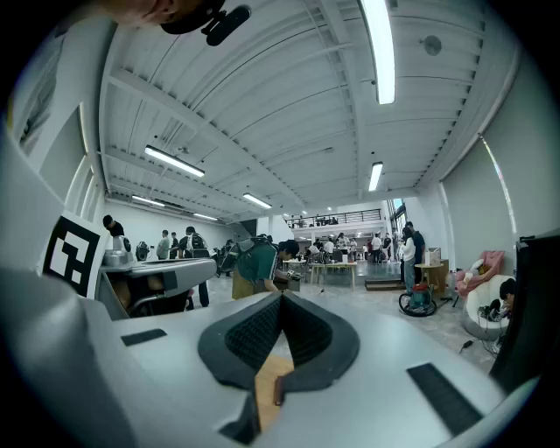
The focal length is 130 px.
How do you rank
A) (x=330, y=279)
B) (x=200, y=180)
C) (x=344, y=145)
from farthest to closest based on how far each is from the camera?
(x=330, y=279) > (x=200, y=180) > (x=344, y=145)

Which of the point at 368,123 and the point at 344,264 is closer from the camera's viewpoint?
the point at 368,123

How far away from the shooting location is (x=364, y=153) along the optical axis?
79.32 inches

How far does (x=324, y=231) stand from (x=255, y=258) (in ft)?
16.827

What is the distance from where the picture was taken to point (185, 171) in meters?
2.603

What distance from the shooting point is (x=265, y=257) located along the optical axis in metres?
1.437

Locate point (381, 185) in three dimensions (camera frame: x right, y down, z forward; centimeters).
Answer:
(287.1, -117.1, 320.9)

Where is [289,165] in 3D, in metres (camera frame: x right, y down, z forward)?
(0.147, -1.276, 2.678)

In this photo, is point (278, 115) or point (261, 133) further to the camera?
point (261, 133)

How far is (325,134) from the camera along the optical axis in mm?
1808

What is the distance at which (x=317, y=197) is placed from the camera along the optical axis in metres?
4.288

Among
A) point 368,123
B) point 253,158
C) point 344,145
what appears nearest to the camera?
point 368,123

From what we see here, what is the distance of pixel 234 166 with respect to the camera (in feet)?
8.679

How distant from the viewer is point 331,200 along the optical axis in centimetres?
439.7

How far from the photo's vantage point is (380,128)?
1.493m

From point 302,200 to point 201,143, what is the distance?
347.0 cm

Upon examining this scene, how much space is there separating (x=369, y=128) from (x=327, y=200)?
9.830ft

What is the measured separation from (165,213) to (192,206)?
1247 mm

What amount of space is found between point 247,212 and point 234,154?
324.0cm

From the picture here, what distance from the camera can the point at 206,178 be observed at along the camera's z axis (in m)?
3.004

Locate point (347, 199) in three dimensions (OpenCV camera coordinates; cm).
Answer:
(218.4, -85.7, 411.6)

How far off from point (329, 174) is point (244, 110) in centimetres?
225.8
